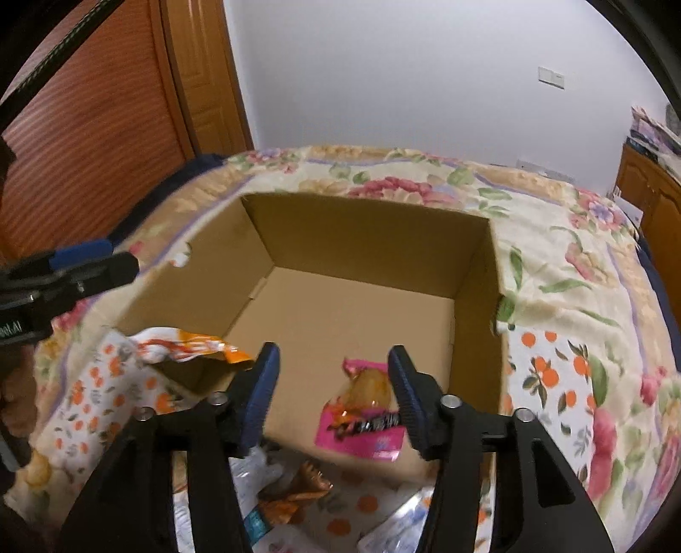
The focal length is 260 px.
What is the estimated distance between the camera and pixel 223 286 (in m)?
0.312

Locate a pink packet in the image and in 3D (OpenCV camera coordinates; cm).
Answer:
(362, 408), at (2.5, 11.1, 21.0)

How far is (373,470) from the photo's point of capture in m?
0.190

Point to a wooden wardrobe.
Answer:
(106, 119)

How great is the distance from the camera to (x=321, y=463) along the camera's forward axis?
0.200 metres

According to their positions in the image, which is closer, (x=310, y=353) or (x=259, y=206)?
(x=310, y=353)

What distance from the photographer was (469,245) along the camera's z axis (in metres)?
0.254

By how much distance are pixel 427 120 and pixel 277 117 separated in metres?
1.008

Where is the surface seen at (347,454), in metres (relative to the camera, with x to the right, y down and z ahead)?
(0.013, 0.158, 0.202)

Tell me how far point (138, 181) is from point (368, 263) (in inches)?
29.90

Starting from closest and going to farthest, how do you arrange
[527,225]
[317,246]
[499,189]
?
[317,246]
[527,225]
[499,189]

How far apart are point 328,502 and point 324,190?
2.097 ft

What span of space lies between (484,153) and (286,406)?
162.8 centimetres

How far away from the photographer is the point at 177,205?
22.67 inches

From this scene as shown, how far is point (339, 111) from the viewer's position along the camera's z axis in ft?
4.561

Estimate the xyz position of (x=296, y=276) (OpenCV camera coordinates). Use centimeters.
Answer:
(-5.3, -0.8, 37.7)

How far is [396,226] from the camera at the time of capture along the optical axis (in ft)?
0.907

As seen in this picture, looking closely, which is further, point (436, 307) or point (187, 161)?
point (187, 161)

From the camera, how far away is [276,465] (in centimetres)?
18.7

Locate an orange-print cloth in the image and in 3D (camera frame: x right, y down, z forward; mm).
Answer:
(549, 370), at (256, 105, 218)

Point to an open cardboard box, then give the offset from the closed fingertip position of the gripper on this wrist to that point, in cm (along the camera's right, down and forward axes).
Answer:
(365,238), offset (3.7, -8.8, 17.3)
